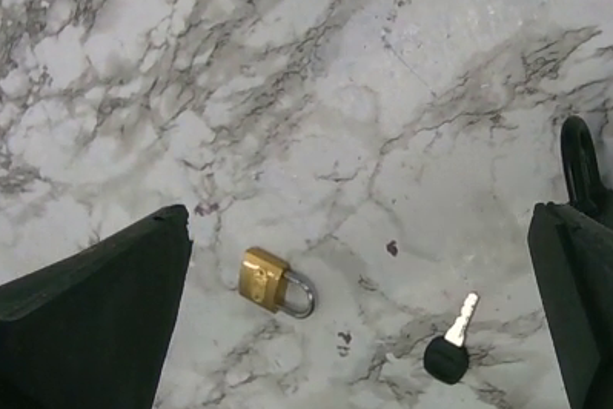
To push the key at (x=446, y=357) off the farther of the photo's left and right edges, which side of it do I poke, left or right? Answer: right
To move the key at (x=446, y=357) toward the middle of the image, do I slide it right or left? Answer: left
